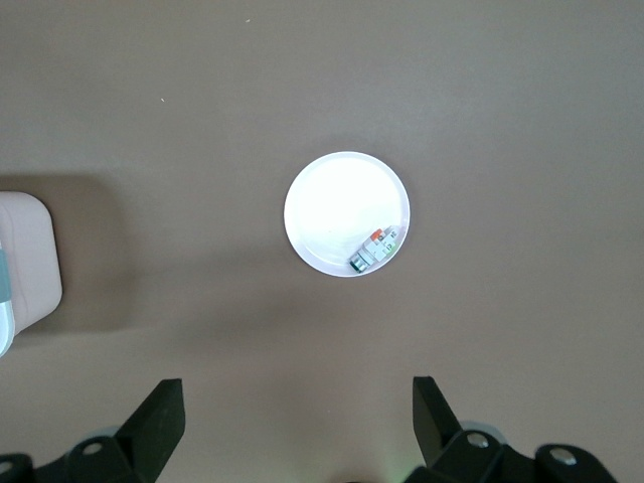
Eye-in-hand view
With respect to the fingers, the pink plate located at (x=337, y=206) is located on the right.
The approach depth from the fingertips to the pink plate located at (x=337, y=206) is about 433 mm.
